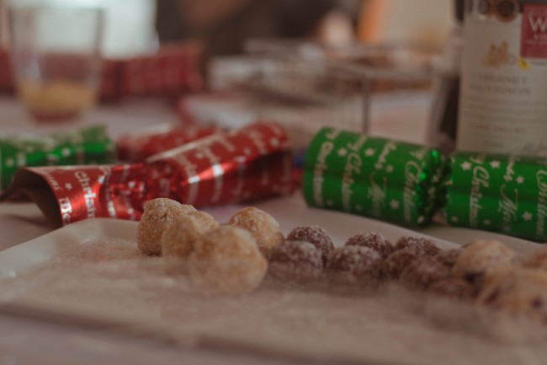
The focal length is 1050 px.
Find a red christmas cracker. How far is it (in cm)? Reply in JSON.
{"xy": [158, 141], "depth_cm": 77.1}
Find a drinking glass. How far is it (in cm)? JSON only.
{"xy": [56, 60], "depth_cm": 102.5}
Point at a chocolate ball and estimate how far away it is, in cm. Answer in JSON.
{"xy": [295, 262], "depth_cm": 54.3}
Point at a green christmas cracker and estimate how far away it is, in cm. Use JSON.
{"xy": [373, 176], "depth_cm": 66.7}
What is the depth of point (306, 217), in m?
0.69
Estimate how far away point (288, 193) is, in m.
0.74
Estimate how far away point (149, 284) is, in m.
0.54
